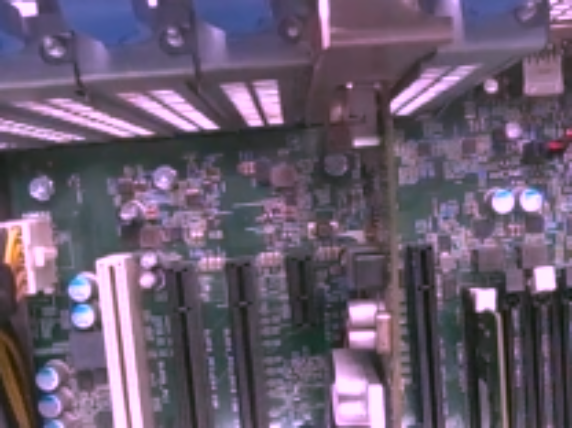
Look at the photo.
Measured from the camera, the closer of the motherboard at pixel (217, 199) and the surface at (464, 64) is the surface at (464, 64).
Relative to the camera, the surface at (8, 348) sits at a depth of 204mm.
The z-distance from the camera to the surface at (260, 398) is 221mm.
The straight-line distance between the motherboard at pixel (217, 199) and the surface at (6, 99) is 105mm.
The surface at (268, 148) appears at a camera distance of 220mm.
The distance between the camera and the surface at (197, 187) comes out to 220mm.
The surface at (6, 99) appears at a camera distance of 120mm.
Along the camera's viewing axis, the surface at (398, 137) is 219mm out.
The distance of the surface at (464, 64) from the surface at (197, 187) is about 118mm.
